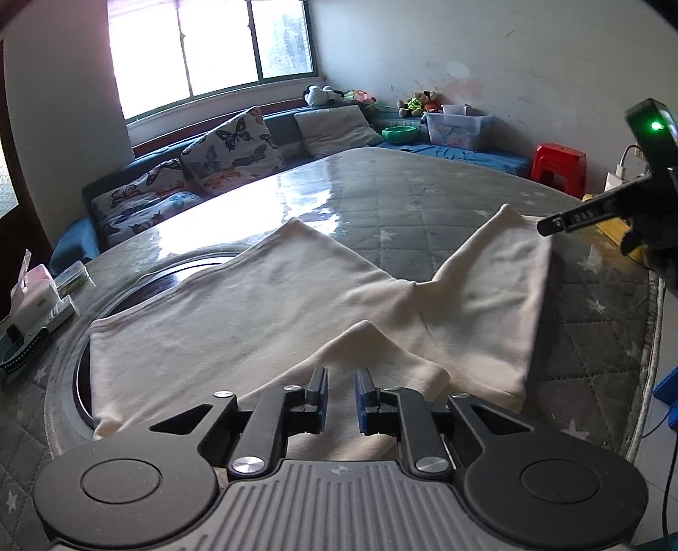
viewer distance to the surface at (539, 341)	7.9 inches
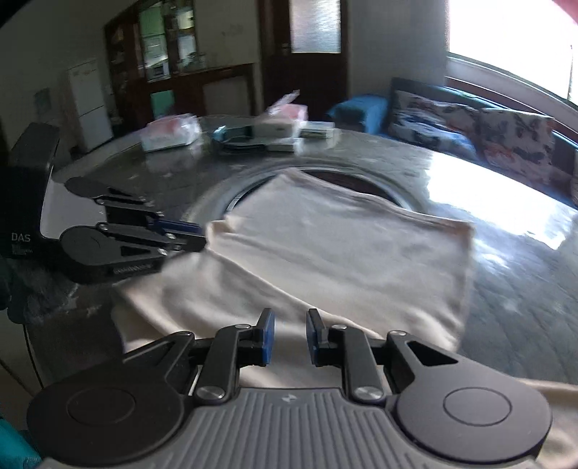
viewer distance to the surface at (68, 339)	7.4 inches
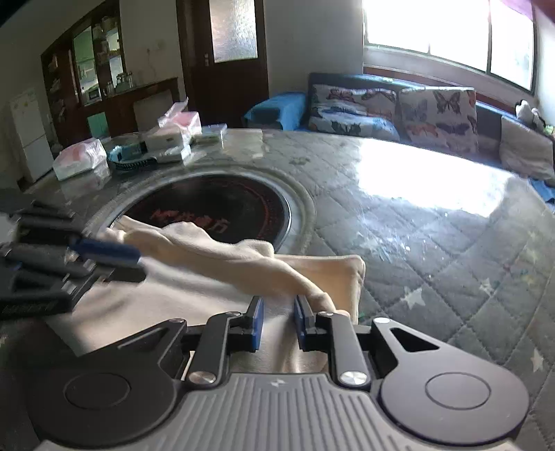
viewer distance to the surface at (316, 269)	7.9 inches
